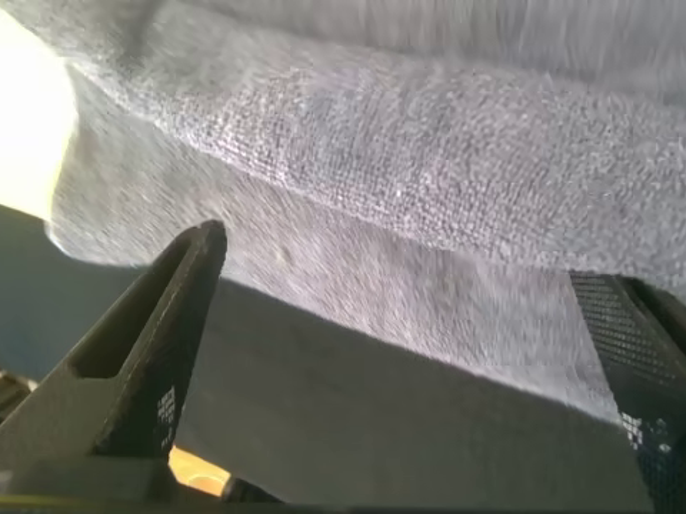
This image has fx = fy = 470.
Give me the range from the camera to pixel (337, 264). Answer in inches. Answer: About 7.1 inches from the camera.
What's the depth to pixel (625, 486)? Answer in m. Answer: Roughly 0.190 metres from the viewpoint.
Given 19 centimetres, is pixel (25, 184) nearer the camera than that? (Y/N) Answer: N.
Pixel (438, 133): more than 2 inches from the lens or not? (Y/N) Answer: Y.
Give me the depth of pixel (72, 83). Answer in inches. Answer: Around 8.2 inches.
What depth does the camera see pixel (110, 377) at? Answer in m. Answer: That's 0.084 metres.
